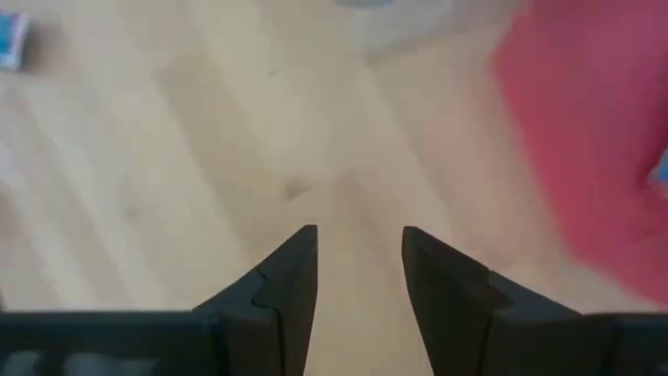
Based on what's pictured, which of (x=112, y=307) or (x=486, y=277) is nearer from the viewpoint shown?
(x=486, y=277)

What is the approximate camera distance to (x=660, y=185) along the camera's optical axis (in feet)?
0.709

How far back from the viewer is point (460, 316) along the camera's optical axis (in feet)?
0.239

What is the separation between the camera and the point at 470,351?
0.070 metres

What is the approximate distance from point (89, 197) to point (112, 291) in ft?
0.232

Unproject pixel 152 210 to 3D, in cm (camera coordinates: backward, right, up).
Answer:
(-24.1, -13.1, -1.7)

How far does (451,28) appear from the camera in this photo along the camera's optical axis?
9.17 inches

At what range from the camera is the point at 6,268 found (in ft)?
0.807

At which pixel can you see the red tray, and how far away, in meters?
(587, 131), 0.224 meters

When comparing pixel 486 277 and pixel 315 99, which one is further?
pixel 315 99

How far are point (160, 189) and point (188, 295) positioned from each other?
0.078 m

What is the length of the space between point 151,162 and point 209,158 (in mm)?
43

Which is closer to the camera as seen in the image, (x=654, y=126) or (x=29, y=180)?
(x=654, y=126)

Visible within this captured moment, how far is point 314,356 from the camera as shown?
0.755 feet

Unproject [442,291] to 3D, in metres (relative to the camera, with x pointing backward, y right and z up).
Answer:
(-0.081, 0.026, -0.026)

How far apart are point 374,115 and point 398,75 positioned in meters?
0.033

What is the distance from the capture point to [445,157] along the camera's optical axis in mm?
231

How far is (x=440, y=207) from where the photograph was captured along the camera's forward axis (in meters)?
0.230
